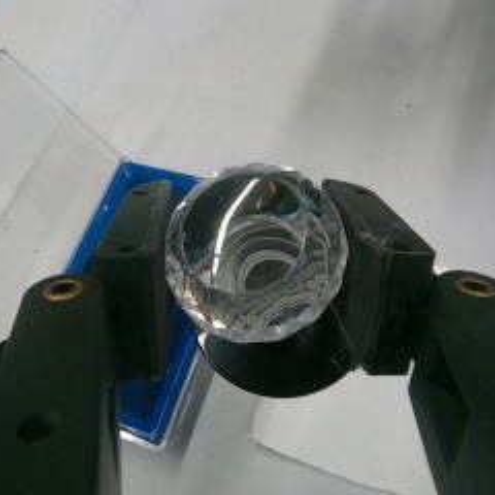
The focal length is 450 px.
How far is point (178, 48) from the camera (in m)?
0.317
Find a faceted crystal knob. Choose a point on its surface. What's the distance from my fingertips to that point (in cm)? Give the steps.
Where the fingertips would meet: pixel (243, 228), depth ≈ 10.8 cm
Faceted crystal knob: pixel (256, 242), depth ≈ 9.1 cm
Ahead = object depth - fingertip depth = 9.1 - 10.8 = -1.7 cm
Right of the fingertips ≈ 0.2 cm
Down from the fingertips ≈ 0.3 cm
Straight-line distance = √(ahead² + right² + down²) = √((-1.7)² + 0.2² + 0.3²) = 1.7 cm
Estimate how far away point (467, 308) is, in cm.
7.1
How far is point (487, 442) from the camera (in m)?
0.056
